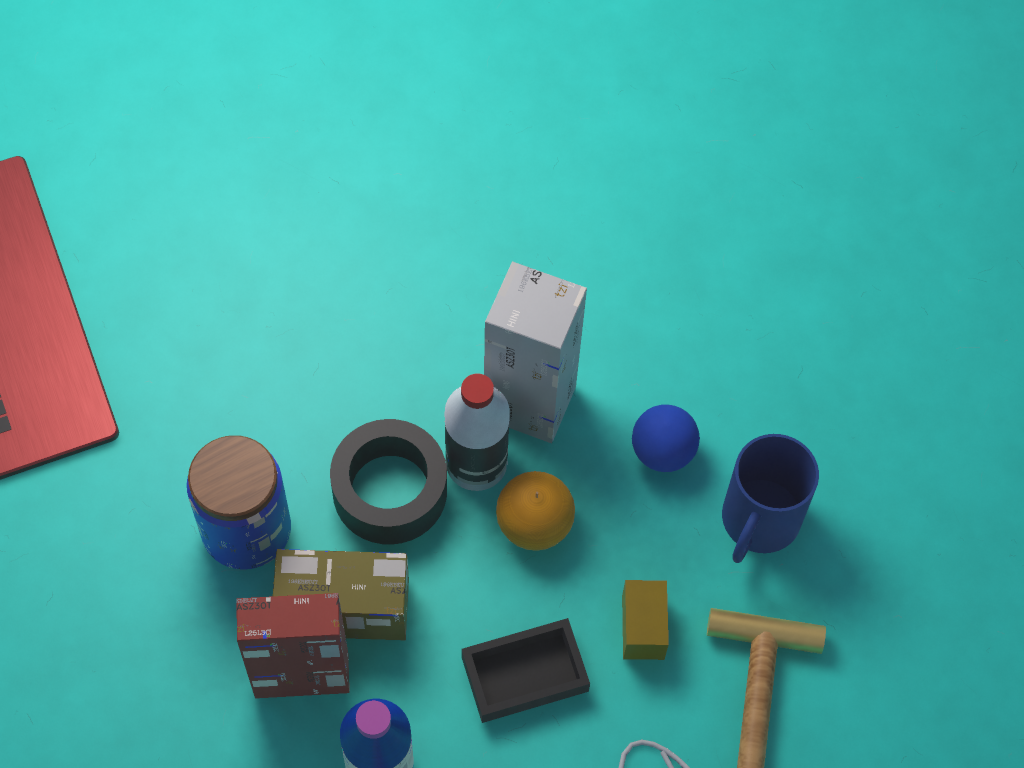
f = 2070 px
how wide the jar is? Reply in plain English.

The physical width of the jar comes out to 0.09 m.

From end to end, how long is the tray? Reply in plain English.

Taking its longest dimension, the tray measures about 0.11 m.

Width of the ball please. Reply in plain English.

A gripper closing on the ball needs an opening of about 0.07 m.

Tell me if the tray would slide into a 0.032 m opening without touching the sides.

No.

